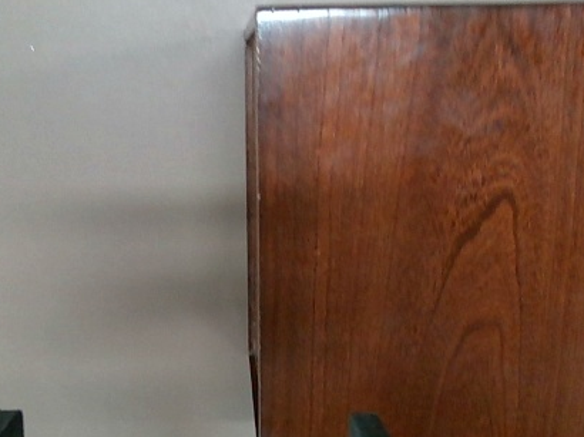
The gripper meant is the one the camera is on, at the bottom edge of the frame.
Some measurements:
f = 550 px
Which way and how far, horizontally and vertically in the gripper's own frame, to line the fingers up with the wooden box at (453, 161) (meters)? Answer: To line the gripper up with the wooden box at (453, 161) in its own frame, it should move 0.153 meters to the right and 0.081 meters up.
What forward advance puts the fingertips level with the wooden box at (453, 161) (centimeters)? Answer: About 18.4 centimeters.
